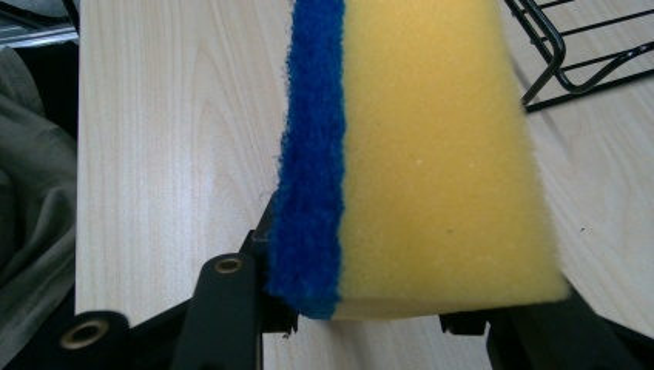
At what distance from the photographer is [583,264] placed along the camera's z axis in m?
0.147

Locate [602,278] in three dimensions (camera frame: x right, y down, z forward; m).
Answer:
(0.120, 0.041, 0.144)

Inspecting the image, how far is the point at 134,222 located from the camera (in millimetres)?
157

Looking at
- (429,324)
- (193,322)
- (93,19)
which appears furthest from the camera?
(93,19)

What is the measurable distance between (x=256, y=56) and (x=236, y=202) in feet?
0.295

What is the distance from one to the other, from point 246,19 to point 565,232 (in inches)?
8.20

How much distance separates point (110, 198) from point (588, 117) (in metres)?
0.246

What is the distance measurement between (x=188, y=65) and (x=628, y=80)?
24.5cm

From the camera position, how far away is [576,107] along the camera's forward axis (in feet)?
0.582

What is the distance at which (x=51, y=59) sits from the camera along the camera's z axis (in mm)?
315

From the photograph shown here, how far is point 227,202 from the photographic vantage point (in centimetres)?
16.0

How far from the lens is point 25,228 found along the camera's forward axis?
248 mm

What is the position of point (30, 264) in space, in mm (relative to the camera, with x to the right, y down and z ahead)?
(-213, 57, 239)

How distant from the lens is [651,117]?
0.174m

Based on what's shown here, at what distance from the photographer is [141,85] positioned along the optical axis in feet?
0.615

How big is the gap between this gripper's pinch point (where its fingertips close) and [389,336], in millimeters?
63

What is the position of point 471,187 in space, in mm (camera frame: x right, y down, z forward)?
(24, 0, 56)

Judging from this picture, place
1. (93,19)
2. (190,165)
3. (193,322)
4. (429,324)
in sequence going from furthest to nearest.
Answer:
(93,19)
(190,165)
(429,324)
(193,322)

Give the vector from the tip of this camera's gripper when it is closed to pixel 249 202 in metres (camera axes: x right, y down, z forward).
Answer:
(-0.046, 0.002, 0.048)

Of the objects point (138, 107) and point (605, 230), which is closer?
point (605, 230)

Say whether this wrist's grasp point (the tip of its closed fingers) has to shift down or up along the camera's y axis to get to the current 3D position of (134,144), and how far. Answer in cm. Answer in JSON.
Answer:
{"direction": "up", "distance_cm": 2.8}

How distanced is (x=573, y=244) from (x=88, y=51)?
10.93 inches

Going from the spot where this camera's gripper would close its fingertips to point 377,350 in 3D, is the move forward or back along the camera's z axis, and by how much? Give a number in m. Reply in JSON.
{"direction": "forward", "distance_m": 0.022}

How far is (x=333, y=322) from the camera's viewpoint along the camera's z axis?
0.139m

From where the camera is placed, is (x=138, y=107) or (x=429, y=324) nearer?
(x=429, y=324)

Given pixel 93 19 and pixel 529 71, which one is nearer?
pixel 529 71
